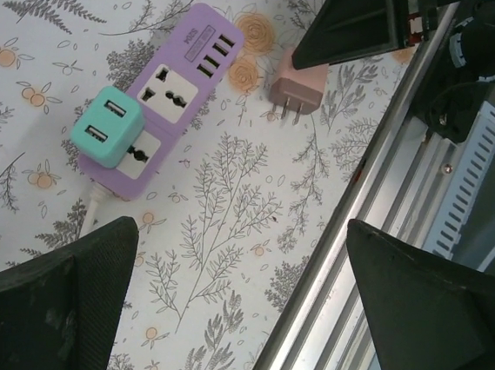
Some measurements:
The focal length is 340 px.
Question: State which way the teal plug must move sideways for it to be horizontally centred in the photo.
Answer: Right.

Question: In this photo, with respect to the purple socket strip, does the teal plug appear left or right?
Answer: Left.

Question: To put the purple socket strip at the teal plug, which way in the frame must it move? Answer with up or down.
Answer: Down.

